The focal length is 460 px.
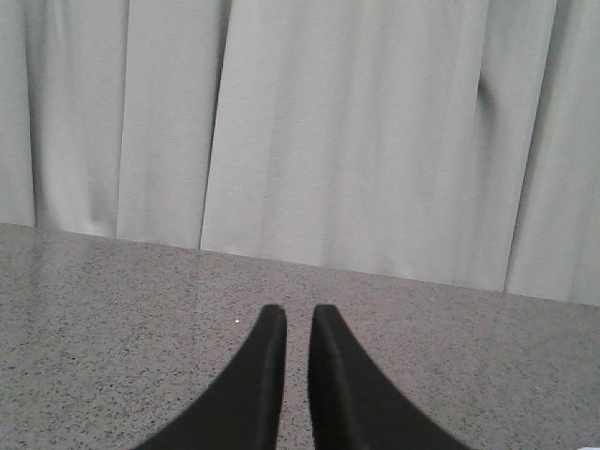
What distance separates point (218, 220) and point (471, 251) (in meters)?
0.36

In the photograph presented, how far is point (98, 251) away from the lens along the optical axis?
23.90 inches

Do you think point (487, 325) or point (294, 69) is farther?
point (294, 69)

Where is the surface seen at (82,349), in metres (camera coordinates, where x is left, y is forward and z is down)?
(0.185, 0.396, 0.121)

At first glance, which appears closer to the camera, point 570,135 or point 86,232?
point 570,135

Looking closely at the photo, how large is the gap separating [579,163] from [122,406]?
602 millimetres

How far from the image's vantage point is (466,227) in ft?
2.14

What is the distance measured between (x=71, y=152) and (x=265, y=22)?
1.049 feet

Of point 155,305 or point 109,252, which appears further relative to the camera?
point 109,252

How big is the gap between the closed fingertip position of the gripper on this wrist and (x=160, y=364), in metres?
0.31

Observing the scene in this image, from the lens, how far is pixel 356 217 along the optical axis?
26.12 inches

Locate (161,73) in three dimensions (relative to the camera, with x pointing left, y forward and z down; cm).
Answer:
(17.7, 59.1, -16.9)

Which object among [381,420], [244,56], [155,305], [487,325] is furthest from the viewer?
[244,56]

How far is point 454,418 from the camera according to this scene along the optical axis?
1.211 feet

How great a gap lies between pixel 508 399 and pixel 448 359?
0.213 feet

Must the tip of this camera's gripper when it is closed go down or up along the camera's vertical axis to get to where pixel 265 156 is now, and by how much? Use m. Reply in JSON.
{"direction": "up", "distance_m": 0.100}

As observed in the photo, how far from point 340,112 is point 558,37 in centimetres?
28.7

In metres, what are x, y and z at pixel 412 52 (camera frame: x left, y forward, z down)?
(-0.144, 0.598, -0.198)

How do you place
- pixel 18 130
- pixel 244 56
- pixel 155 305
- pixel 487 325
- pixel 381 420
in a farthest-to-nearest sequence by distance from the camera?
pixel 18 130, pixel 244 56, pixel 487 325, pixel 155 305, pixel 381 420

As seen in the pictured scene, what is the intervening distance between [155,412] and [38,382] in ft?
0.31

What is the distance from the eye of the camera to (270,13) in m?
0.57

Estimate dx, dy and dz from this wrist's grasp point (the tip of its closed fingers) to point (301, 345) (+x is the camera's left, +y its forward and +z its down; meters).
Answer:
(-0.001, 0.330, 0.101)

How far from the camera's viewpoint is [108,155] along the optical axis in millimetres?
629

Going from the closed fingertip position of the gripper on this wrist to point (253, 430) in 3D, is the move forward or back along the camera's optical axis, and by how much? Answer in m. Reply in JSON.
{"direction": "back", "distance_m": 0.052}

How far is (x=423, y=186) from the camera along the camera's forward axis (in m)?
0.63

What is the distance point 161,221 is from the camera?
2.129 ft

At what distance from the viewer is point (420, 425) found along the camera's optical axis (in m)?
0.07
